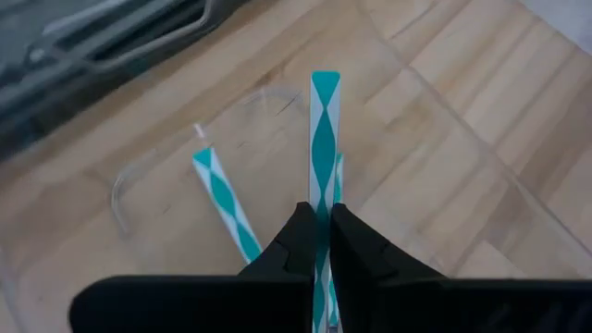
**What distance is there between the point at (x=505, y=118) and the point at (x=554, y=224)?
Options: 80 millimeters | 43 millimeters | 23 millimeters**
80 millimeters

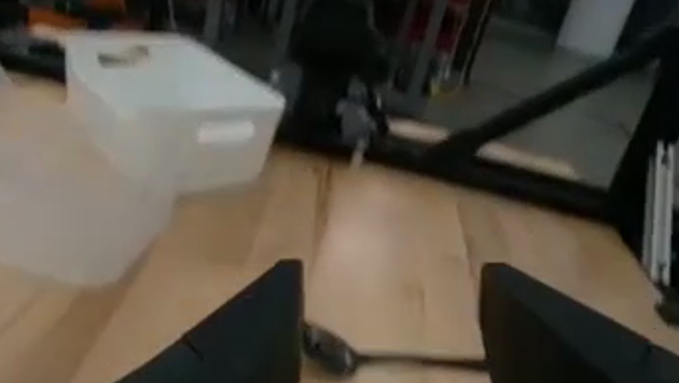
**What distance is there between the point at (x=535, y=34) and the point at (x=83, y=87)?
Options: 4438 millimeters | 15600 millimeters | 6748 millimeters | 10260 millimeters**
4438 millimeters

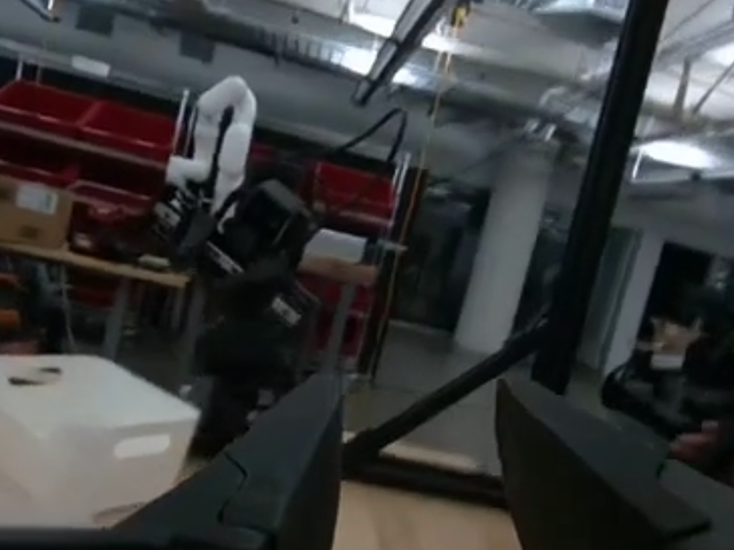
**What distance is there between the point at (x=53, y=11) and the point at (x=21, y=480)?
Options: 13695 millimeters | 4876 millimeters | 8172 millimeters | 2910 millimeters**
4876 millimeters

